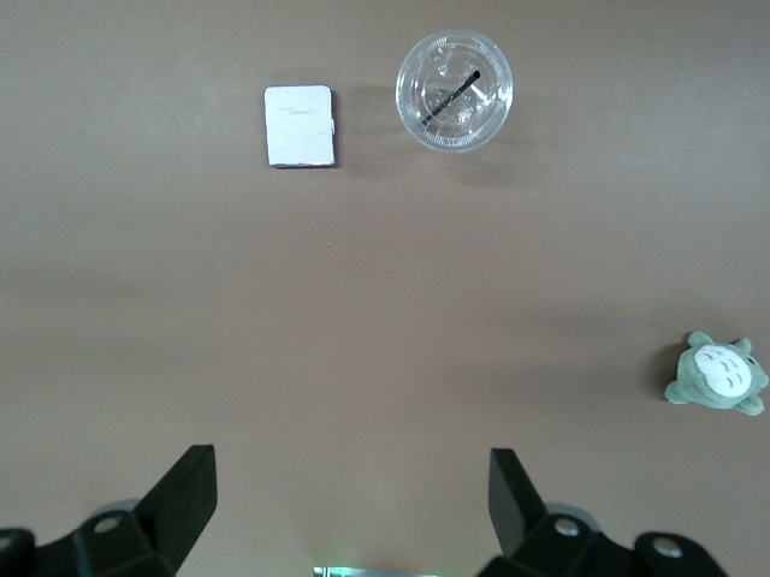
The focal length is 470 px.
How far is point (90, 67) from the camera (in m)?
0.525
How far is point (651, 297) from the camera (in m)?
0.565
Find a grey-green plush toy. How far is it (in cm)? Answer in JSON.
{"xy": [718, 374], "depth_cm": 51.5}
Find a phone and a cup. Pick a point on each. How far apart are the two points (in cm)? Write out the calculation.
Phone: at (298, 126), depth: about 51.7 cm
Cup: at (455, 89), depth: about 39.5 cm
Gap in the image plane: about 15.7 cm
Depth gap = 51.7 - 39.5 = 12.2 cm
Total distance = sqrt(gap in the image plane^2 + depth gap^2) = sqrt(15.7^2 + 12.2^2) = 19.9 cm
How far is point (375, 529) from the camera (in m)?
0.646
